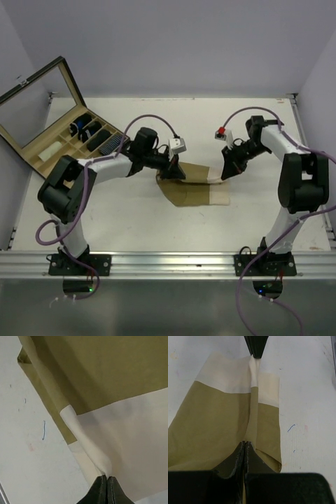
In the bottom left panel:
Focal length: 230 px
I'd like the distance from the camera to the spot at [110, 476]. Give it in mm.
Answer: Maybe 145 mm.
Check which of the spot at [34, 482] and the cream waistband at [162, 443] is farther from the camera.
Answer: The spot at [34, 482] is deeper.
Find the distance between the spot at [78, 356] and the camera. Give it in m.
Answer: 0.200 m from the camera.
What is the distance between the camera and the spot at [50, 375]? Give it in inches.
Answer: Around 7.2 in.
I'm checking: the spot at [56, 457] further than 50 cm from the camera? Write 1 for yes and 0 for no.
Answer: 0
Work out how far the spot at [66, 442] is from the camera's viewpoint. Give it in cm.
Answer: Depth: 24.6 cm.
